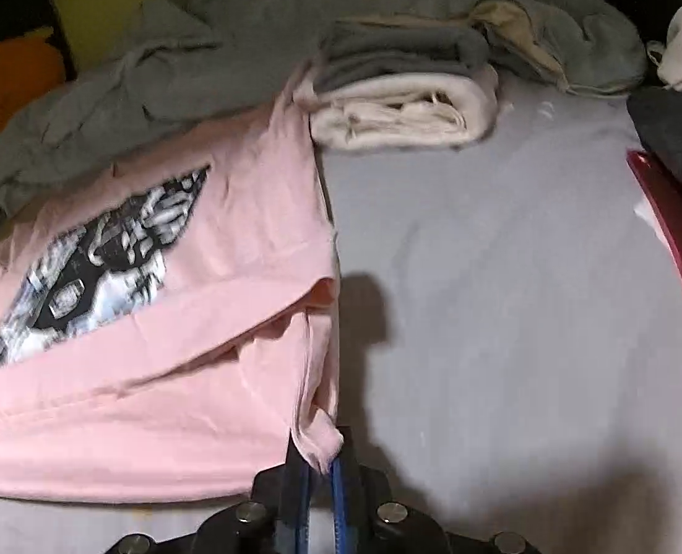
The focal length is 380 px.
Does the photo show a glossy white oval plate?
no
Using depth, how far is the spot at (260, 125) from the grey bedsheet seen at (494, 306)? [cm]
34.8 centimetres
